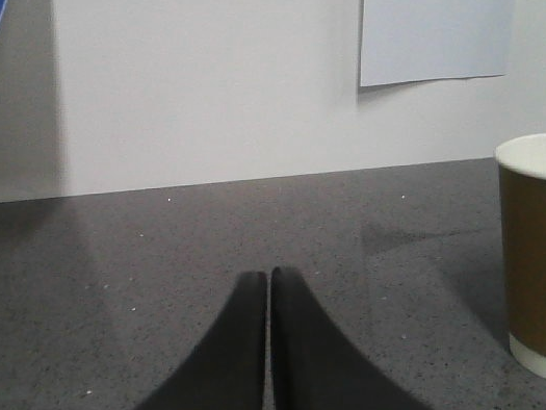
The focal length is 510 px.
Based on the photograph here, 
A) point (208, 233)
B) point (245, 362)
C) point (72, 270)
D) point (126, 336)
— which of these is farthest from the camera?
point (208, 233)

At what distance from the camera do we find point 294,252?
494mm

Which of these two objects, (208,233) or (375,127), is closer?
(208,233)

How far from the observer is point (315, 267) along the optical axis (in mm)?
464

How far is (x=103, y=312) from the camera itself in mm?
418

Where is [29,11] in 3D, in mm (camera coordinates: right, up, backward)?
(-292, 232, -606)

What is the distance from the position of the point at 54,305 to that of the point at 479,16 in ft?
1.928

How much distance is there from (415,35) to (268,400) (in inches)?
24.30

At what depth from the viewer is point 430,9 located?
2.082 feet

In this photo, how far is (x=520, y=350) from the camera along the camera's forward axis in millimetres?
330

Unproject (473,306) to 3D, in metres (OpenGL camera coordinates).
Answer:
(0.149, -0.075, -0.393)

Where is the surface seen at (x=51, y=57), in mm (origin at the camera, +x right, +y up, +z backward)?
(-274, 182, -629)

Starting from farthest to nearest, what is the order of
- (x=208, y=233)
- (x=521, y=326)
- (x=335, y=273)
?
(x=208, y=233)
(x=335, y=273)
(x=521, y=326)

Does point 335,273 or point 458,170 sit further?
point 458,170

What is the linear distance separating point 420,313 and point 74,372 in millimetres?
246

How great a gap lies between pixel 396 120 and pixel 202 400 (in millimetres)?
663

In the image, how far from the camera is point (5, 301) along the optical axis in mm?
445

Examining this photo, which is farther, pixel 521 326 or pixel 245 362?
pixel 521 326

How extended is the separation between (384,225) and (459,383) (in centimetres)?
23.6

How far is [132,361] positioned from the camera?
35.7 cm

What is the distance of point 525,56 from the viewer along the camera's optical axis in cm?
67.8

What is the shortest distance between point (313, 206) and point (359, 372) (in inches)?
20.60

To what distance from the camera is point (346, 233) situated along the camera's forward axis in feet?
1.728
